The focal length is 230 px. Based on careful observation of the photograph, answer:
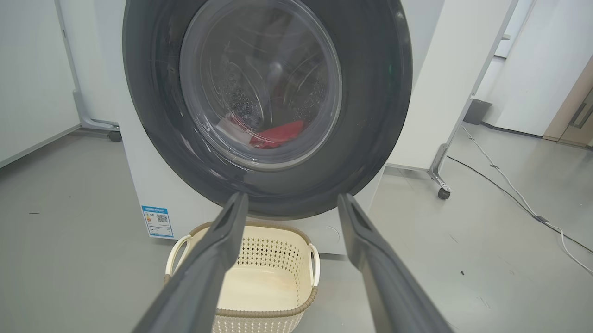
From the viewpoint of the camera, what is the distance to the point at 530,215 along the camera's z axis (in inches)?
44.27

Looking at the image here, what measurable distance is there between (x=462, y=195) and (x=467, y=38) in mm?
757

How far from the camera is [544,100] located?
107.76 inches

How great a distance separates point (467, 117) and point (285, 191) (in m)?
3.28

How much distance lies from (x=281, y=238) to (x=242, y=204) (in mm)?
508

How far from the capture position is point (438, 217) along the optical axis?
39.07 inches

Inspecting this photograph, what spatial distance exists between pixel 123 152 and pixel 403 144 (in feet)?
4.51

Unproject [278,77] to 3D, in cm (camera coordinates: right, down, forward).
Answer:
(-3.9, -21.3, 47.2)

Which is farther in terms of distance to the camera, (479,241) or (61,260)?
(479,241)

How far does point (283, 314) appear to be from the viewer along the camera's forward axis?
0.39 meters

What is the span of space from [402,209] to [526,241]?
1.778ft

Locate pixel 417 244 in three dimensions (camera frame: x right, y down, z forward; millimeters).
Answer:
(436, 239, 816)

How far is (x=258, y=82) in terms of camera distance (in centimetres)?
48.8

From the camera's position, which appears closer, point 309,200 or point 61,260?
point 309,200

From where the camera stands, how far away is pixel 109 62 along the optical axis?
403 millimetres

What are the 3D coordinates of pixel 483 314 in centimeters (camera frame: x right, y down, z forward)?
(51.9, 37.7, 60.4)

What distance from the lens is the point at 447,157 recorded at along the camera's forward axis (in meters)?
1.67

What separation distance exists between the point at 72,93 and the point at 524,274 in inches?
78.00

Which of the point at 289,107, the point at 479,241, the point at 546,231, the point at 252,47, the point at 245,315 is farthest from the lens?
the point at 546,231

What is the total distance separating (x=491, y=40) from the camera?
0.88 meters

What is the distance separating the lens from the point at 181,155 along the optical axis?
0.46m

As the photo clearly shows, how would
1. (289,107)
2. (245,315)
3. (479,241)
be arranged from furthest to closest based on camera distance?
(479,241) > (289,107) > (245,315)

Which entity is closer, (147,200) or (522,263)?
(147,200)
